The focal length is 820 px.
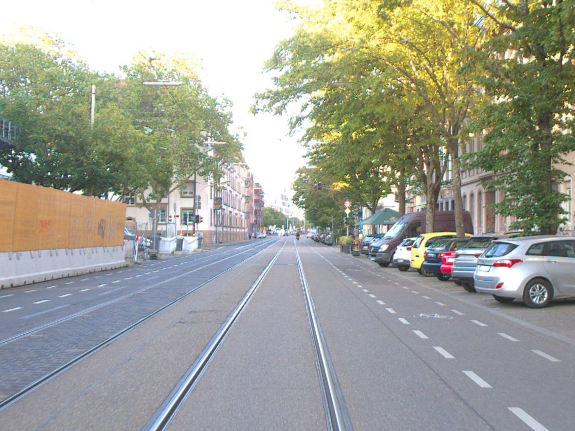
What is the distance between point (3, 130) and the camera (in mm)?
44118

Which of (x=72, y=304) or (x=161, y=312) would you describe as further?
(x=72, y=304)

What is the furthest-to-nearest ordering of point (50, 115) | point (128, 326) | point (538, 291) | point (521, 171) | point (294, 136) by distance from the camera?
point (50, 115) > point (294, 136) > point (521, 171) > point (538, 291) > point (128, 326)

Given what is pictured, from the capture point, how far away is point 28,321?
585 inches

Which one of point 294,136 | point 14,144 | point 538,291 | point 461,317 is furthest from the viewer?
point 14,144

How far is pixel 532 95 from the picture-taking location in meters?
19.7

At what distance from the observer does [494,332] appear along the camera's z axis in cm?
1323

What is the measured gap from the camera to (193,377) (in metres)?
8.78

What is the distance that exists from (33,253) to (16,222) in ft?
6.02

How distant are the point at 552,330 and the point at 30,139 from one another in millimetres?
35595

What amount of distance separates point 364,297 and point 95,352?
34.2 feet

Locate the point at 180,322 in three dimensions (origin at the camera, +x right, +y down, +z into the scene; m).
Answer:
(-1.88, 1.80, 14.39)

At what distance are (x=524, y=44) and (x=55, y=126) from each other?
32.4 m

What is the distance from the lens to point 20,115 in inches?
1770

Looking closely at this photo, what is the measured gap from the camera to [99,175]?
158ft

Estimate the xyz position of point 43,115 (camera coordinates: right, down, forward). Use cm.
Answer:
(-1481, -578, 5042)

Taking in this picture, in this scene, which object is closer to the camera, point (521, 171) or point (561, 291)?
point (561, 291)

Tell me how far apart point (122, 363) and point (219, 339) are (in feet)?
7.67

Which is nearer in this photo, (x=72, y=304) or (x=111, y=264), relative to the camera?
(x=72, y=304)

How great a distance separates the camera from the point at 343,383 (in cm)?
843

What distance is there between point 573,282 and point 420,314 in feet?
13.1

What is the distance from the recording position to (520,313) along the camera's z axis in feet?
53.8

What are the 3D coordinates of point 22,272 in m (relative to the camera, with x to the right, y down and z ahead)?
(-8.10, 1.67, 25.26)
